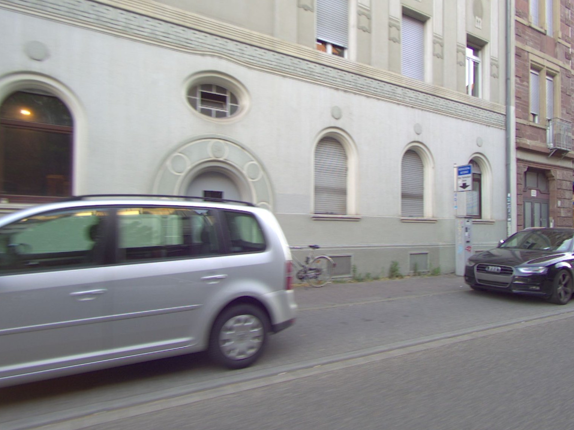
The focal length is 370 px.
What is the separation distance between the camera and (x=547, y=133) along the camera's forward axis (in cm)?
1460

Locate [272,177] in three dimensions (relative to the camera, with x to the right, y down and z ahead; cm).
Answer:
(-33, -82, 835)

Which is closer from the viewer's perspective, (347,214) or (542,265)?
(542,265)

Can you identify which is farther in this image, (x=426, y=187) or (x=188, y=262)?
(x=426, y=187)

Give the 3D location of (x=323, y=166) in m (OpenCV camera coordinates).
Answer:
(0.93, -1.19, 9.44)

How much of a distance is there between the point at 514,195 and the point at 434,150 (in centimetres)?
417

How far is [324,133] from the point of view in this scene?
9.48 m

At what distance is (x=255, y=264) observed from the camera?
3.76 metres

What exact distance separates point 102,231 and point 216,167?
494cm

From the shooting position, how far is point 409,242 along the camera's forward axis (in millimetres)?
10412

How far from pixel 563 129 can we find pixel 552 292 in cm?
1074

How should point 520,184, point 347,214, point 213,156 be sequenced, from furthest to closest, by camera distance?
point 520,184 > point 347,214 > point 213,156

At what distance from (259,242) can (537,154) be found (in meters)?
14.1

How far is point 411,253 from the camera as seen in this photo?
411 inches

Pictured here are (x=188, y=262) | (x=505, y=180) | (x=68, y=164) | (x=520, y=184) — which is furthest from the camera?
(x=520, y=184)

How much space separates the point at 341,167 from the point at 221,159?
339 centimetres

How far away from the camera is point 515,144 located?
12925 mm

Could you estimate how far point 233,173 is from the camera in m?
8.03

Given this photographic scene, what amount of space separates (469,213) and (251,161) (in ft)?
27.1

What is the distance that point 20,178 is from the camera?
9925 mm

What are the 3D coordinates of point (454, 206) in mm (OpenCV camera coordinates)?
(5164, -245, 11332)

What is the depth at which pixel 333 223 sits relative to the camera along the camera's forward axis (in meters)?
9.14

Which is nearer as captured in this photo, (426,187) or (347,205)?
(347,205)
